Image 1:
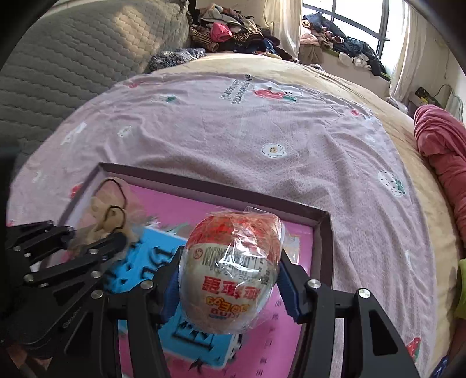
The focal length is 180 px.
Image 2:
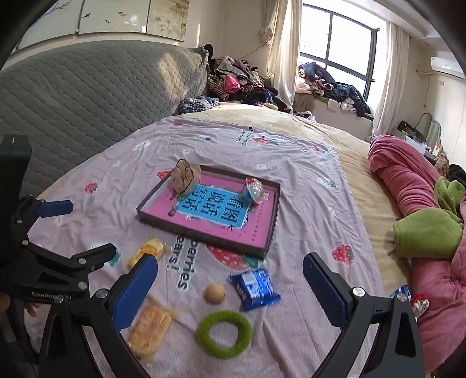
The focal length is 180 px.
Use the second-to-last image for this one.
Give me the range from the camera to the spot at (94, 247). 11cm from the camera.
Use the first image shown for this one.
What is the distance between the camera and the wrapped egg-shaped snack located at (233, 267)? Maybe 7cm.
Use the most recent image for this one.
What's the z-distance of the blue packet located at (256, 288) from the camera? Looks like 26cm.
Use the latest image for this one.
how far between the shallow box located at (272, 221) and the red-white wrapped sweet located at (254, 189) That's roughly 9cm.
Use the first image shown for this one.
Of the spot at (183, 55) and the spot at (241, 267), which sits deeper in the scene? That would be the spot at (183, 55).
